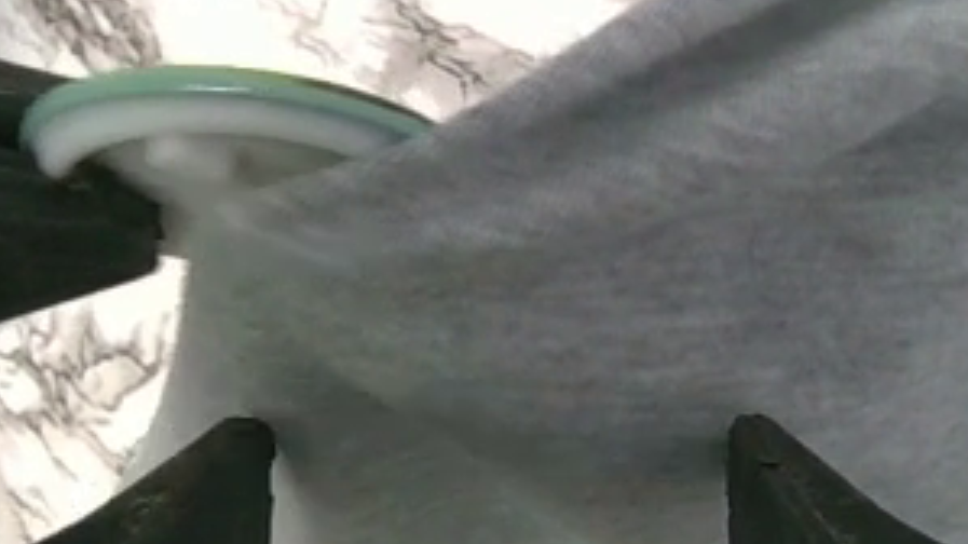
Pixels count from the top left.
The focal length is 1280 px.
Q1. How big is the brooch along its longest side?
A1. 1.4 inches

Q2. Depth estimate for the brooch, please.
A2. 4.2 inches

